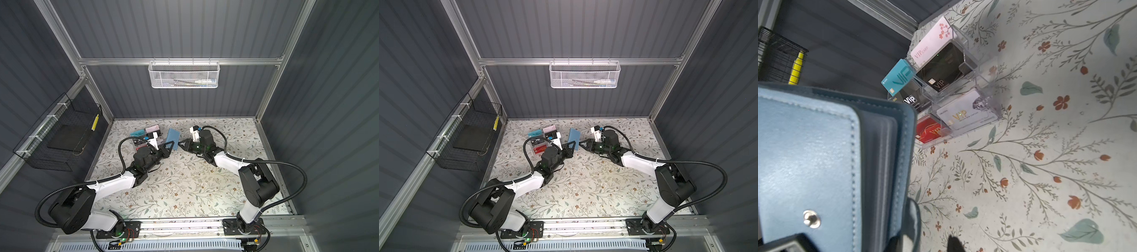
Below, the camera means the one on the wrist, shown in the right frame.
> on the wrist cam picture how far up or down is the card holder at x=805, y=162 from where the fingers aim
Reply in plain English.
That's 1.6 in up, gripper frame.
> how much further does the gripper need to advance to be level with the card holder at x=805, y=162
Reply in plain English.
About 0.3 in, forward only.
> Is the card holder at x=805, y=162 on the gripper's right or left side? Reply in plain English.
Left for the card holder at x=805, y=162.
